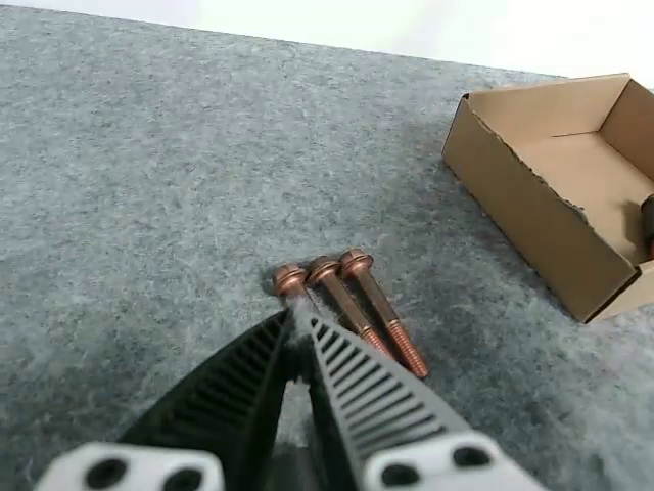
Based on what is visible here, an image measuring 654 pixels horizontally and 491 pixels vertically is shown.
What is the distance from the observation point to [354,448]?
8.3cm

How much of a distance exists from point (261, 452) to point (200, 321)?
0.141 meters

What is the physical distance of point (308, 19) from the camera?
41.4cm

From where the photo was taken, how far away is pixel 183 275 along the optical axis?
9.59 inches

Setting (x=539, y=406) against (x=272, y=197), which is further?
(x=272, y=197)

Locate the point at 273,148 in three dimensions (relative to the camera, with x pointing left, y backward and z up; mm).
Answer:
(38, -323, 68)

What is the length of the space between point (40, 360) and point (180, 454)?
0.168 meters

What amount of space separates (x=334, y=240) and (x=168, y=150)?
0.433ft

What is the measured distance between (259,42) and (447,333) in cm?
31.7

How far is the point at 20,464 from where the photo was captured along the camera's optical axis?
178mm

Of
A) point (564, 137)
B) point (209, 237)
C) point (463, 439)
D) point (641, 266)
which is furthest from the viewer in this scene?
point (564, 137)

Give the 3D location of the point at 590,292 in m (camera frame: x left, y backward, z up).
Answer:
(-0.137, -0.241, -0.024)

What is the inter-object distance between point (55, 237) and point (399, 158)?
8.78 inches

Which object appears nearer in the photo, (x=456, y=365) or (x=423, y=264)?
(x=456, y=365)

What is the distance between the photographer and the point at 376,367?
0.105m

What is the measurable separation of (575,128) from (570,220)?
0.527 ft

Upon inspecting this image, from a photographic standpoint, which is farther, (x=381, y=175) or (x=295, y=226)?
(x=381, y=175)

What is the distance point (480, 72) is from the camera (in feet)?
1.410

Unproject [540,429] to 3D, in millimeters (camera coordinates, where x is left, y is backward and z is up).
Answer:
(-97, -211, -84)

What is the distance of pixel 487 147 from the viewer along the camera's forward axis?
285mm

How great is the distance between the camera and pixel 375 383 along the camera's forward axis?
0.329 feet

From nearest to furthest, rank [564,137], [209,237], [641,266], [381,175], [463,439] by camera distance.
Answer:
[463,439] → [641,266] → [209,237] → [381,175] → [564,137]

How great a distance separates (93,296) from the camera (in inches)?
9.07
